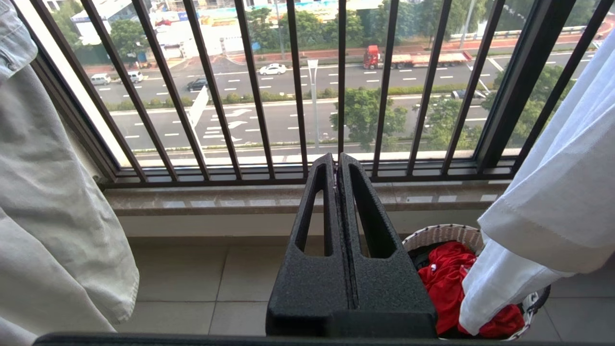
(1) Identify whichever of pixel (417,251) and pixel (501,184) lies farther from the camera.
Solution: pixel (501,184)
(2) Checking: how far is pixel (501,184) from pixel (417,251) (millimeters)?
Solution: 644
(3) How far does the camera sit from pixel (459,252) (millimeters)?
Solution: 871
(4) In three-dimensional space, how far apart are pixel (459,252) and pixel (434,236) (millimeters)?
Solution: 82
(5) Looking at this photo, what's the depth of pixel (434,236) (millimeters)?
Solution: 928
